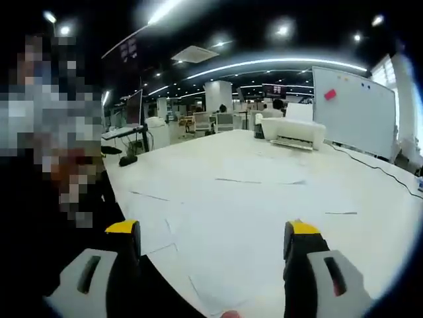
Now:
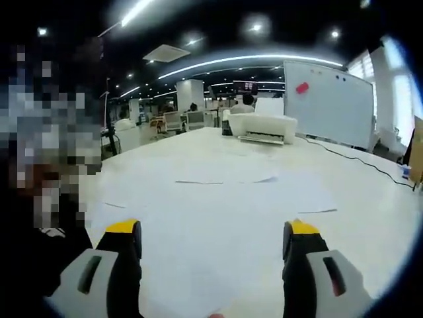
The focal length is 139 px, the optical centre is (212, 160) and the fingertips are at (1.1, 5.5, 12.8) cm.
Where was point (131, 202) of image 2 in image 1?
[165, 196]
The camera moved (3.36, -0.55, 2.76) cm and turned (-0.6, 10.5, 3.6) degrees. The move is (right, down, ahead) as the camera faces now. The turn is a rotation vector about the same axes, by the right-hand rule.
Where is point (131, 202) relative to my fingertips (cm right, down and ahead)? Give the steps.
Same point in image 1: (165, 196)
Lens distortion: too large to triangulate
Estimated depth ≈ 28.7 cm
Right of the camera ≈ -19.5 cm
Down from the camera ≈ 10.1 cm
From the fingertips = (right, down, depth) − fingertips = (-19.5, 10.1, 28.7) − (1.1, 5.5, 12.8) = (-20.6, 4.6, 15.9) cm
If I closed now, would that point be between the fingertips? no
